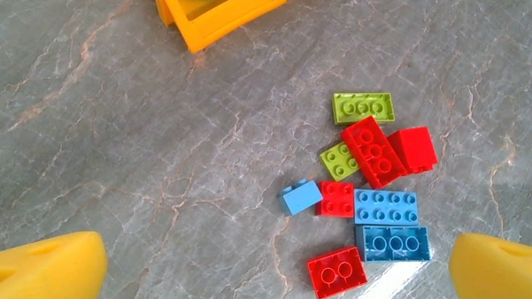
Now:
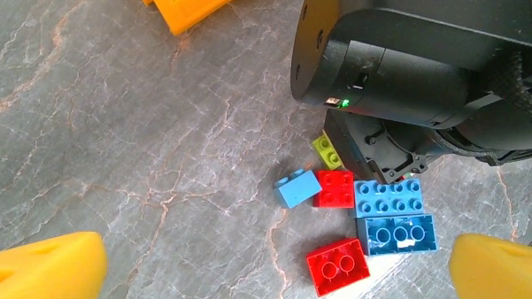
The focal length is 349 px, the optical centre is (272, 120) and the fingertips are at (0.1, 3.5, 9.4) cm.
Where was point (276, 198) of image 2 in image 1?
[280, 206]
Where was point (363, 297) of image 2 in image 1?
out of view
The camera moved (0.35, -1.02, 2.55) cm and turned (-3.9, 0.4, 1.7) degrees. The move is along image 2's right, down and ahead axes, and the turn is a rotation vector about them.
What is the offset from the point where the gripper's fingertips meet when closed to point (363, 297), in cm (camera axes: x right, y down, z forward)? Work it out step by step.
In image 1: out of view, so can't triangulate
Depth ≈ 30.2 cm
Right of the camera ≈ 7.9 cm
Down from the camera ≈ 15.5 cm
From the fingertips = (right, down, depth) - fingertips = (7.9, 15.5, 30.2) - (0.1, 3.5, 9.4) = (7.8, 12.0, 20.8) cm
Between the fingers? no
